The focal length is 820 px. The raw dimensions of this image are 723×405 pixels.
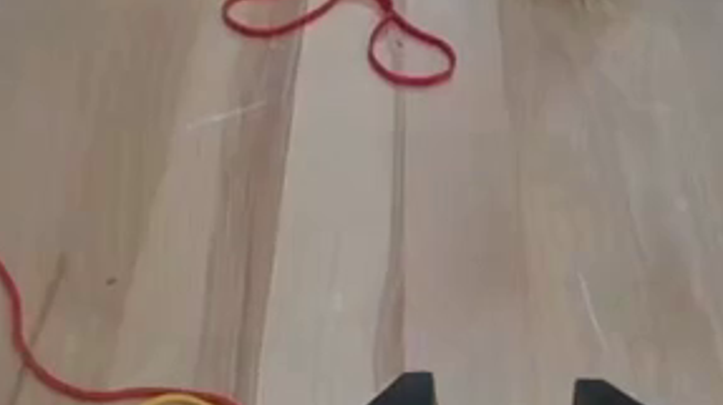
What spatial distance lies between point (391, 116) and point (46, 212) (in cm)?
14.1

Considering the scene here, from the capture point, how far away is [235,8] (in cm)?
39.1

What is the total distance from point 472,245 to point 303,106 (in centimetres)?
9.6

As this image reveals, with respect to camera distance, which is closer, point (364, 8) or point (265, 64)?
point (265, 64)

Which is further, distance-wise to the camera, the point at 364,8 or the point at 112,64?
the point at 364,8

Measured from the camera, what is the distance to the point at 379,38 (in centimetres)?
38.7

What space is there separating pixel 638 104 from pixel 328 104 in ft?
0.471

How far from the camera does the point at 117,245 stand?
0.966ft

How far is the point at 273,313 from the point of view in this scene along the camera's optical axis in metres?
0.280

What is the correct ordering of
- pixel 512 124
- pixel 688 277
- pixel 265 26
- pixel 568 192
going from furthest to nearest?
1. pixel 265 26
2. pixel 512 124
3. pixel 568 192
4. pixel 688 277

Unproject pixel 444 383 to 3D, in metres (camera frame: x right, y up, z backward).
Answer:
(0.028, -0.060, -0.267)

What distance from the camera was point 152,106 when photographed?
34.3cm

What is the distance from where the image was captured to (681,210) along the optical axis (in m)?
0.331

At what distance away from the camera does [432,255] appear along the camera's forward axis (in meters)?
0.303

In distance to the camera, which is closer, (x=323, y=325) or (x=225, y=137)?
(x=323, y=325)

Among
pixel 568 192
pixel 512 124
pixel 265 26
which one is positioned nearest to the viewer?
pixel 568 192

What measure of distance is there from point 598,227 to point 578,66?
0.333 ft

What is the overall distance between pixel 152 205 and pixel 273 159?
5.0 centimetres

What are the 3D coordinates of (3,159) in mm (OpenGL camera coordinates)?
(-131, 15, -316)

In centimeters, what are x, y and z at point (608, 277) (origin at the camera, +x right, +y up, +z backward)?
(9.4, -2.9, -30.4)

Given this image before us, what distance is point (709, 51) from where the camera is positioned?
40.9 centimetres

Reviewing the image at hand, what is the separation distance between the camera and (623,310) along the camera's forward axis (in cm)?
29.3

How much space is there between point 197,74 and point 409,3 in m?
0.114
